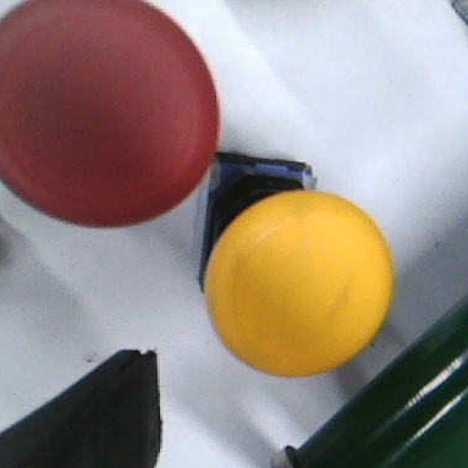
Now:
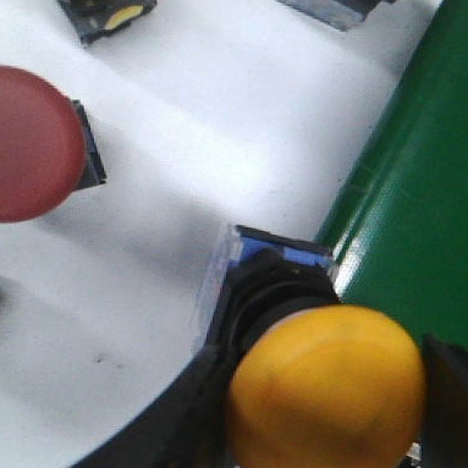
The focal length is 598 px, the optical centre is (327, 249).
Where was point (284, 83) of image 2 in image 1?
[422, 111]
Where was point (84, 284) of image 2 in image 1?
[106, 265]
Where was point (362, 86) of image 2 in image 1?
out of view
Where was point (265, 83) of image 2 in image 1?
[402, 103]
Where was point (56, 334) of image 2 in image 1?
[50, 313]
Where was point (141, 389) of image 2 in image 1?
hidden
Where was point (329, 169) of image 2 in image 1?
[431, 225]
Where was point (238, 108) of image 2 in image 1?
[362, 121]
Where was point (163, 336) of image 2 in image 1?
[173, 353]
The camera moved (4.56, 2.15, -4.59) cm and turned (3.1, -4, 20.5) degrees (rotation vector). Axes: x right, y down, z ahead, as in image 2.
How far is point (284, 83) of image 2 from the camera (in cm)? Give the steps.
Same point in image 1: (422, 111)
Lens distortion: small
Corrected for the turn = (422, 111) rotated by (-3.1, 4, -20.5) degrees = (414, 111)
Shift in x = 414 - 284 = 130 px
Pixels from centre = 414 - 327 = 87 px
Depth = (focal length × move right - pixels from centre × move ahead) / shift = (598 × 4.56 - 87 × (-4.59)) / 130 = (2726.88 - (-399.33)) / 130 = 3126.21 / 130 = 24.0 cm
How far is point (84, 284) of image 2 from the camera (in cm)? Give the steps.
Same point in image 1: (106, 265)
Lens distortion: small
Corrected for the turn = (106, 265) rotated by (-3.1, 4, -20.5) degrees = (175, 364)
Shift in x = 175 - 84 = 91 px
Pixels from centre = 175 - 327 = -152 px
Depth = (focal length × move right - pixels from centre × move ahead) / shift = (598 × 4.56 - (-152) × (-4.59)) / 91 = (2726.88 - 697.68) / 91 = 2029.2 / 91 = 22.3 cm
